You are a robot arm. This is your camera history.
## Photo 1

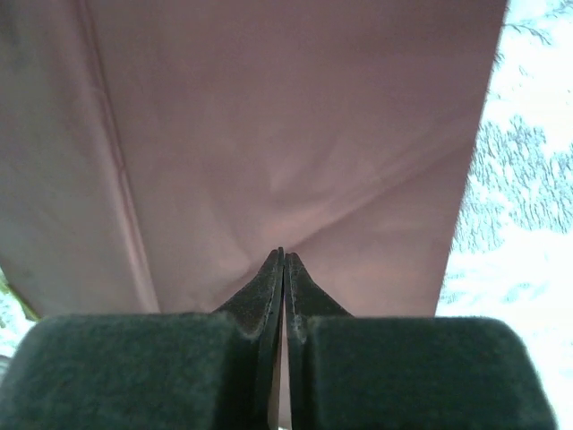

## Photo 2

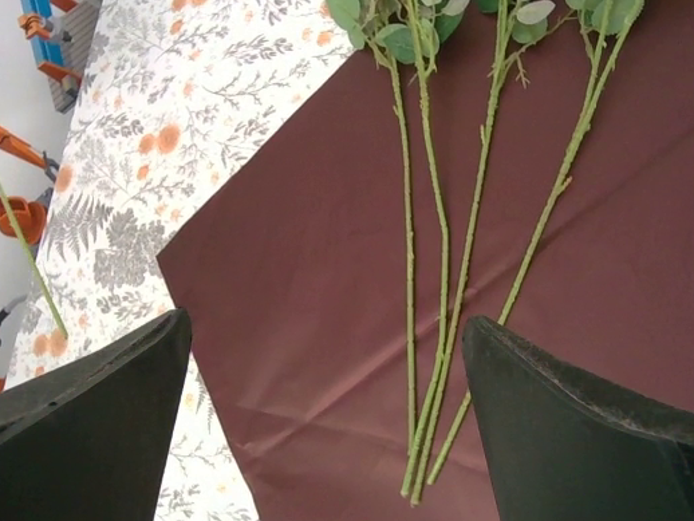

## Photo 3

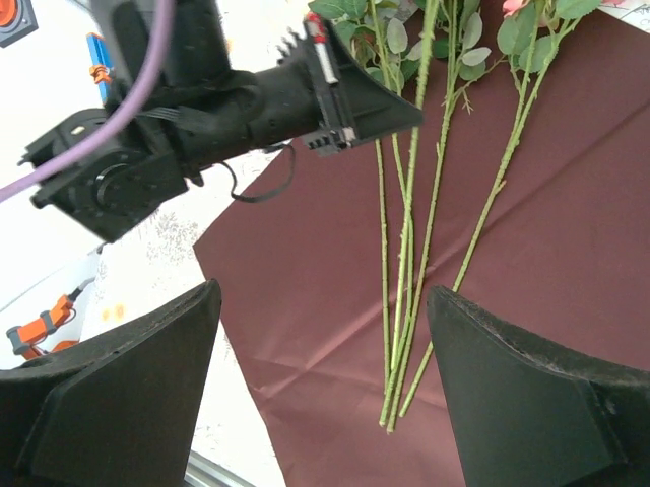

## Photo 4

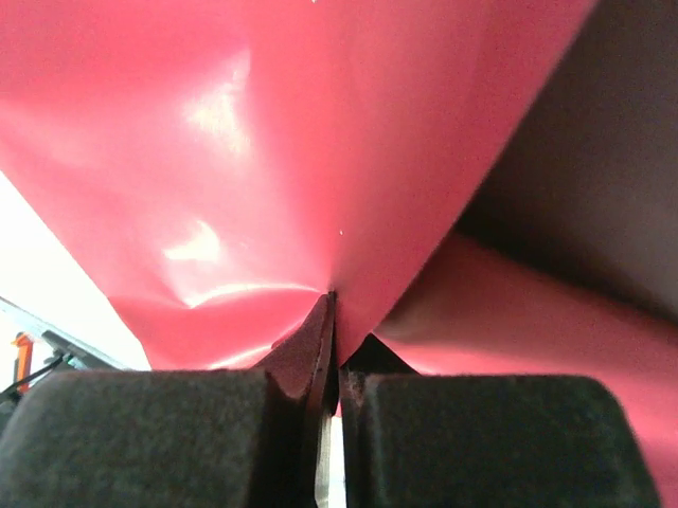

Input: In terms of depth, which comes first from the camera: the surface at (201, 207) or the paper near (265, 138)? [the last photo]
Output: The paper near (265, 138) is closer to the camera.
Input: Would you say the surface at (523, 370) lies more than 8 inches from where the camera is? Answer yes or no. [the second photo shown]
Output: no
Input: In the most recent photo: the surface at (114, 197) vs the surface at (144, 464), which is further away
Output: The surface at (114, 197).
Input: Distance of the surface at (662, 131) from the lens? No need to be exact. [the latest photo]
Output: The depth is 3 inches.
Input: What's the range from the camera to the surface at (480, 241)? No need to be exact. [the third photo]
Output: Close to 16 inches.
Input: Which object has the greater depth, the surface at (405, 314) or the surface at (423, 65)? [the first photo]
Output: the surface at (405, 314)
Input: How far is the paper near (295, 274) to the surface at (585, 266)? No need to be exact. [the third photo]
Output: It's about 12 inches.
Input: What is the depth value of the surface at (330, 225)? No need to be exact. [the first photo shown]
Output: Approximately 10 inches.
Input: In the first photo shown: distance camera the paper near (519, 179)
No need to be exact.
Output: I'd estimate 7 inches.
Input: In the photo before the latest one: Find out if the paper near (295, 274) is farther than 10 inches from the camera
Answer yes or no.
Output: yes
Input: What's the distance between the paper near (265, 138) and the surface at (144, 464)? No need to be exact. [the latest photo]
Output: Estimated: 4 inches.
